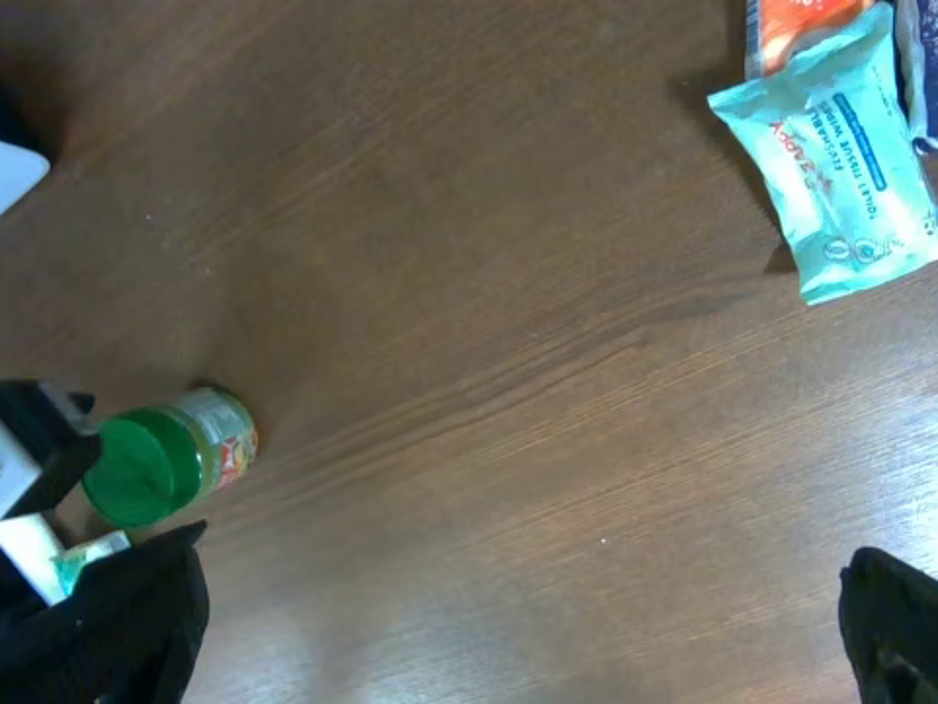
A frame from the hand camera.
Calling sorted(objects, key=lambda o: o.y) on pixel coordinates with y pointing down, which is last, the pale green pouch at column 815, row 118 or the green-lidded jar?
Options: the green-lidded jar | the pale green pouch

the green-lidded jar

If the green-lidded jar had been mistakenly moved to exactly where the pale green pouch is, which way would it need to go back in the image, right or left?
Options: right | left

left

With the origin at the green-lidded jar and x increasing to the left in the image, is the pale green pouch's x coordinate positive or negative?
Options: positive | negative

negative

